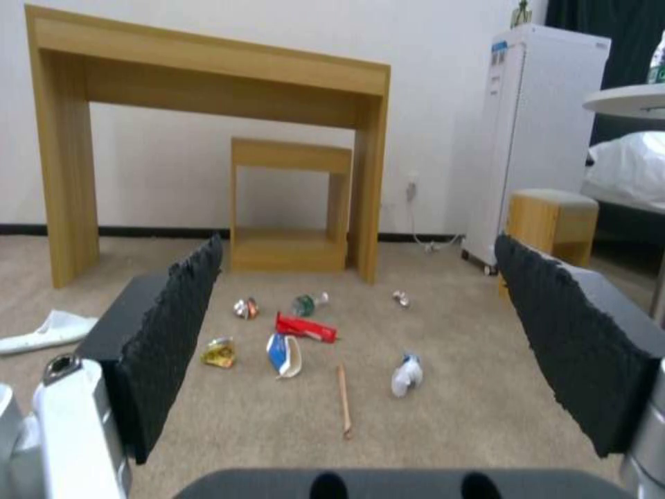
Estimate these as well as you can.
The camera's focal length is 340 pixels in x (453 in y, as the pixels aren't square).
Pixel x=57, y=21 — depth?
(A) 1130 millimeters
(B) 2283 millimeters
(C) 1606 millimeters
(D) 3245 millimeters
A
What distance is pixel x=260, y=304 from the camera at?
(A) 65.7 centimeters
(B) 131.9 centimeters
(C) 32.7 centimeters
B
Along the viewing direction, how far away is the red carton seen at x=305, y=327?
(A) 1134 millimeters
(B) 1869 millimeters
A
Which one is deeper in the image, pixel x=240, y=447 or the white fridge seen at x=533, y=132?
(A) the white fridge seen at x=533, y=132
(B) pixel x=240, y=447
A
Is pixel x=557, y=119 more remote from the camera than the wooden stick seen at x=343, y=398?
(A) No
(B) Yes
B
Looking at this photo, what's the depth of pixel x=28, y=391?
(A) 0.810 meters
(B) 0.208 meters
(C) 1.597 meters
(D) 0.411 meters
A
